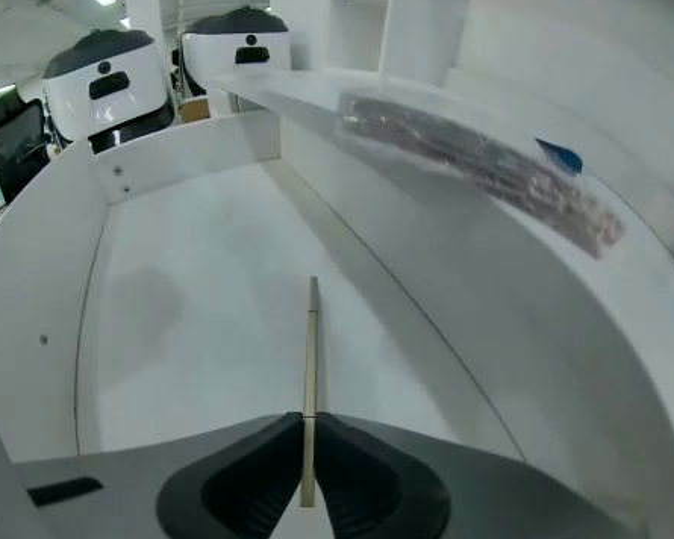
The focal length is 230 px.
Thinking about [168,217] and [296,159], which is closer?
[168,217]

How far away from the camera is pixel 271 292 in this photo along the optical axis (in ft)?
0.588

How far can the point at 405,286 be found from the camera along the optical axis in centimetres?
19.8

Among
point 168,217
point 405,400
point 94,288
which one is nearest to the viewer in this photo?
point 405,400

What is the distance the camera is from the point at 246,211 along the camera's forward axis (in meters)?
0.254

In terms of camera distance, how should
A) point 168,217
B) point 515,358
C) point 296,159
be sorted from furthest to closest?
point 296,159 > point 168,217 > point 515,358

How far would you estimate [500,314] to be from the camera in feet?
0.389

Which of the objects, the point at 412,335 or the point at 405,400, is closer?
the point at 405,400

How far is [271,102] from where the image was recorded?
0.145 meters

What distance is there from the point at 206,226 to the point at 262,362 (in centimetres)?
17.2

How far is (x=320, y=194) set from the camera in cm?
28.6

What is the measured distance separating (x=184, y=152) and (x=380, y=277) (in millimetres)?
323

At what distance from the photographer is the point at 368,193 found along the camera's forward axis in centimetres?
20.0

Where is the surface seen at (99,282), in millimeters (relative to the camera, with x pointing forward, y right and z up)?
(160, -238, -5)

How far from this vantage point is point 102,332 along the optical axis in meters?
0.128

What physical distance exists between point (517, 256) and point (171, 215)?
0.316m

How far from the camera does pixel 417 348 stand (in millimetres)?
162

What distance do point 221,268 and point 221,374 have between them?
0.098 meters

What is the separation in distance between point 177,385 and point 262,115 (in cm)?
36.4

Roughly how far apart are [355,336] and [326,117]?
0.137 meters

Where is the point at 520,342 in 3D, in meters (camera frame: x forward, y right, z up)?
(0.109, 0.104, -0.038)

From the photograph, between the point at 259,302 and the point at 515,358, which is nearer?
the point at 515,358

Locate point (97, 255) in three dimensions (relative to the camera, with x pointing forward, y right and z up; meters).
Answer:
(0.184, -0.274, 0.027)
